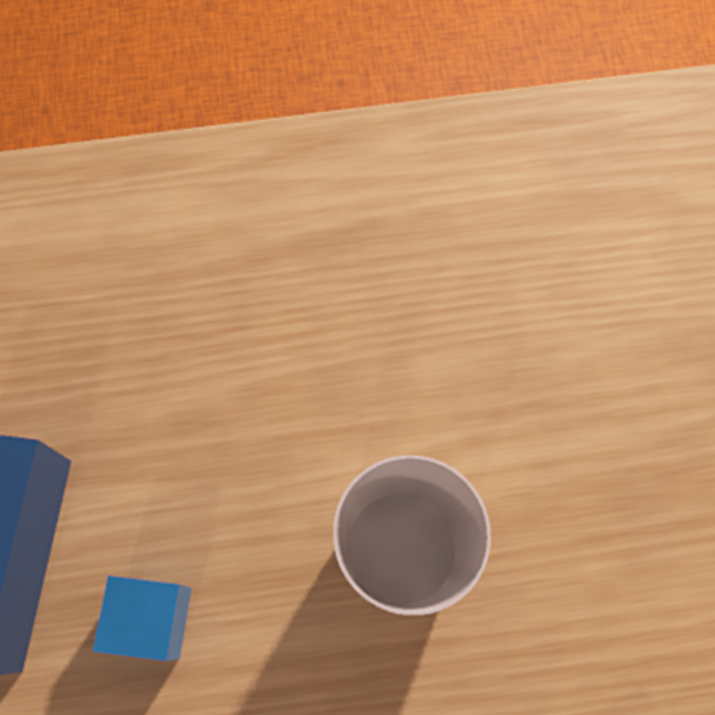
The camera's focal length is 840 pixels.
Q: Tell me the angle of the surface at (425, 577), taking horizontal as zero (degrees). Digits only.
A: 0
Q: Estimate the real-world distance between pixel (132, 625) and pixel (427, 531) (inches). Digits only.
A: 6.5
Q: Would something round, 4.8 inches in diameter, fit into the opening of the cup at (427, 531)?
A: No
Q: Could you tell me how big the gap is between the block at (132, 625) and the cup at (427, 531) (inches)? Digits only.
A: 3.3
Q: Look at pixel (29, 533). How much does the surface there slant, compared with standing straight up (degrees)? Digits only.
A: 0
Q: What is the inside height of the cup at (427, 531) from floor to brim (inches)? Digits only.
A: 2.9
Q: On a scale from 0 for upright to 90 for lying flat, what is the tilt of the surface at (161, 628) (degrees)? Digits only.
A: 89
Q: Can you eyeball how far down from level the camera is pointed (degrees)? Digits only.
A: 72
